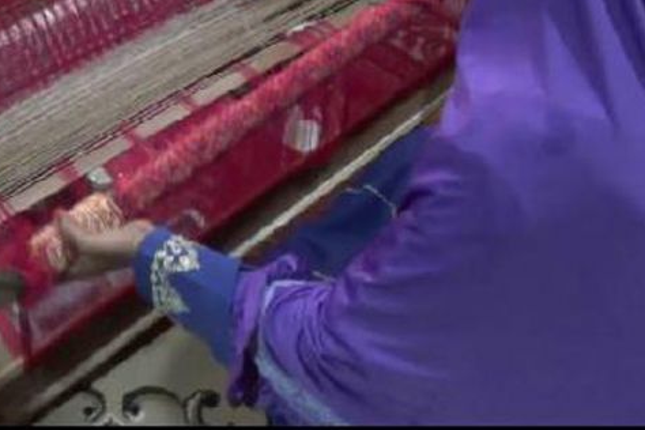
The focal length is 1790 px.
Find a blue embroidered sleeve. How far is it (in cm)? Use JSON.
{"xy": [189, 286], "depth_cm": 213.7}
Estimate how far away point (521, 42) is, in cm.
197.5
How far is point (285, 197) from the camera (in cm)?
271.6
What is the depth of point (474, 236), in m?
1.894
